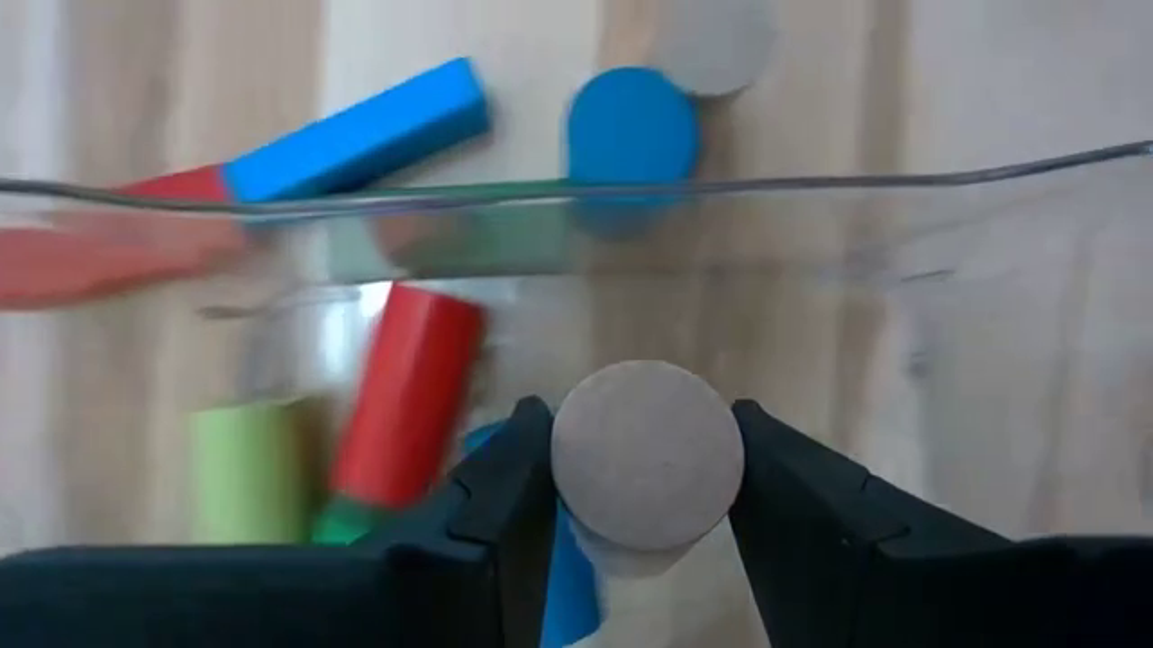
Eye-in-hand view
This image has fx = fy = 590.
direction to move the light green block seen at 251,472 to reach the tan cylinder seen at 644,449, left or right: right
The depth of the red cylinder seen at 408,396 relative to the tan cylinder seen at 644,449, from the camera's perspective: farther.
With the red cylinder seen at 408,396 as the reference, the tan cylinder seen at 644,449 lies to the right in the picture.
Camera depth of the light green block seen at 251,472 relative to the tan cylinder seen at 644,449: farther.
